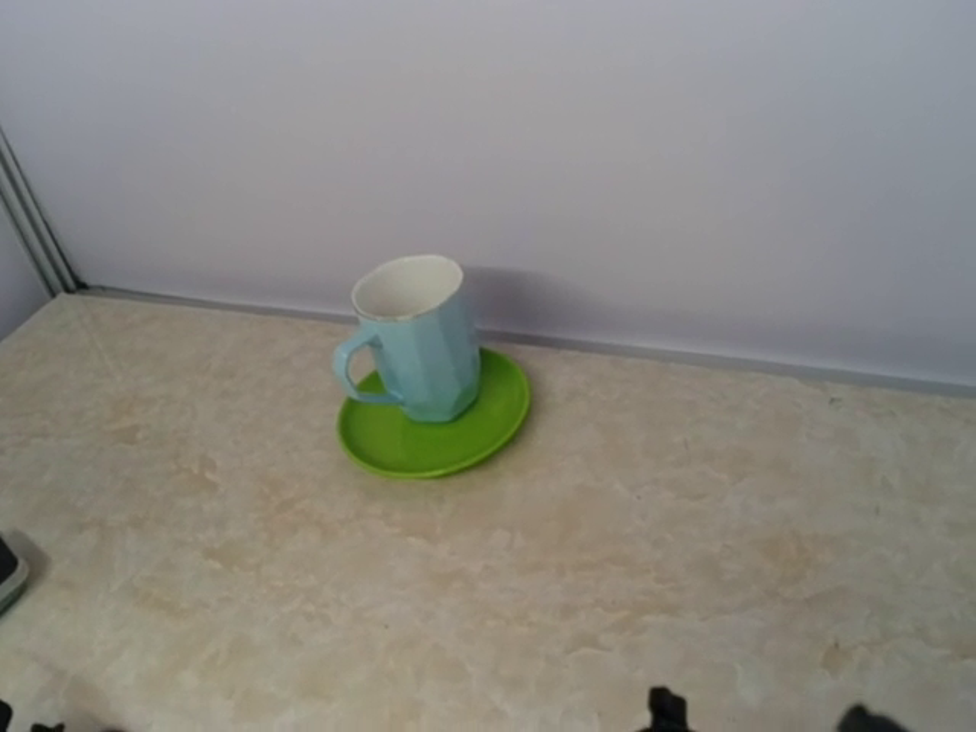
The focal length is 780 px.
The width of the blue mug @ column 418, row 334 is 3.7 inches.
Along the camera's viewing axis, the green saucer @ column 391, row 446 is 23.1 inches out.
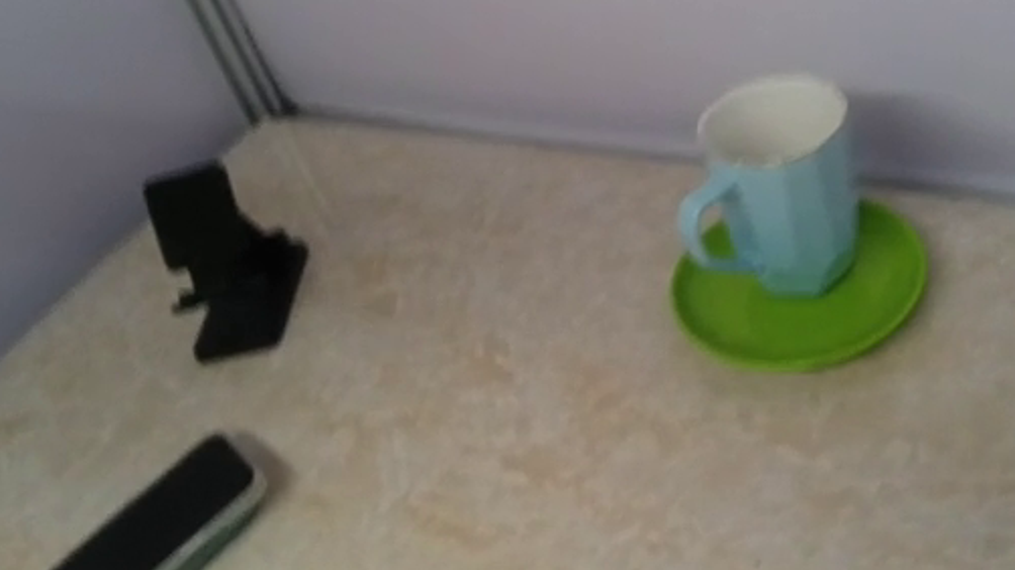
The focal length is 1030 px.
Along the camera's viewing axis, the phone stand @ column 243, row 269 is 27.5 inches out.
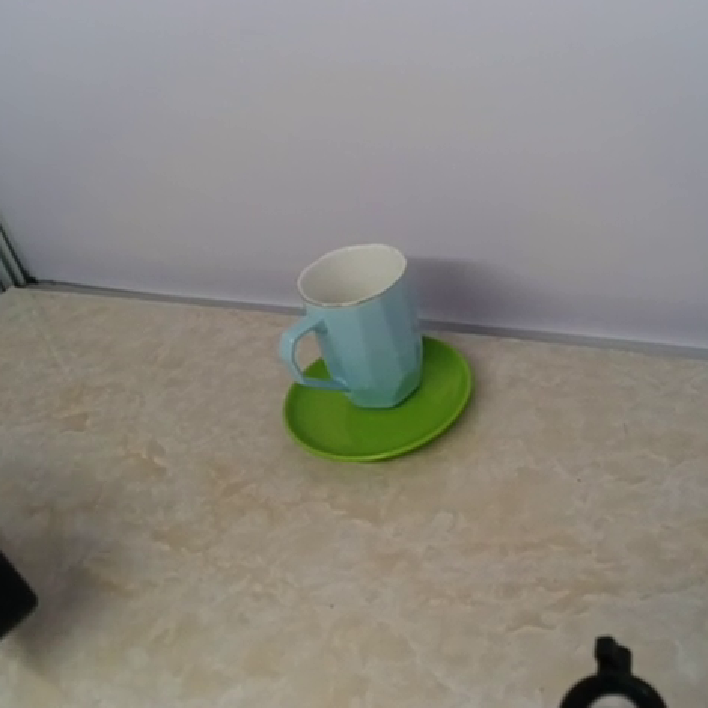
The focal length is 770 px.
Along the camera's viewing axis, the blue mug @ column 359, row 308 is 20.7 inches out.
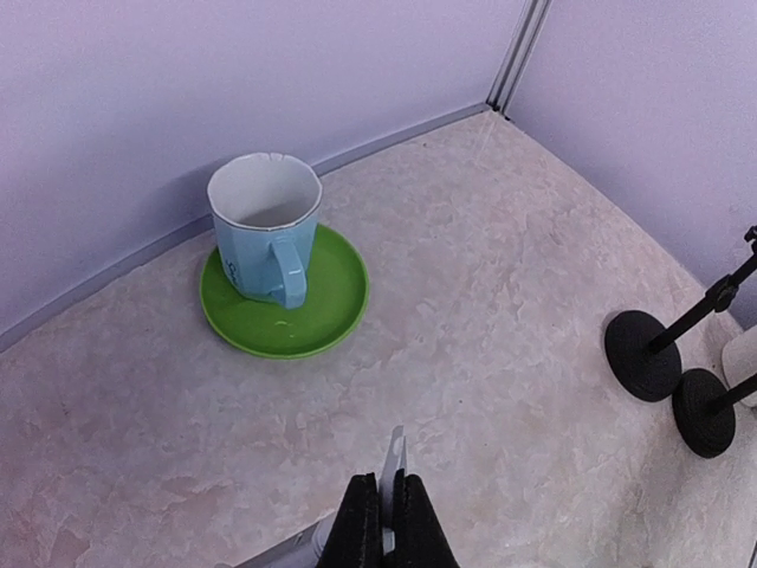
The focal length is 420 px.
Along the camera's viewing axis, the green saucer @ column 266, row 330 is 13.5 inches out.
